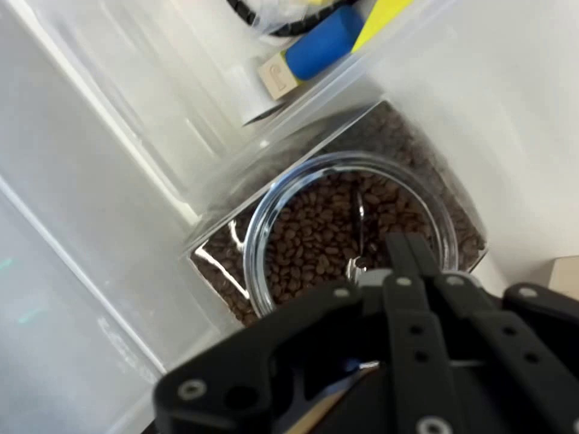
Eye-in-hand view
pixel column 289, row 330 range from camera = 10.4 cm
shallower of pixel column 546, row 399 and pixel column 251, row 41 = pixel column 546, row 399
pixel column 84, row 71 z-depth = 39.8 cm
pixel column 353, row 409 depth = 8.3 cm
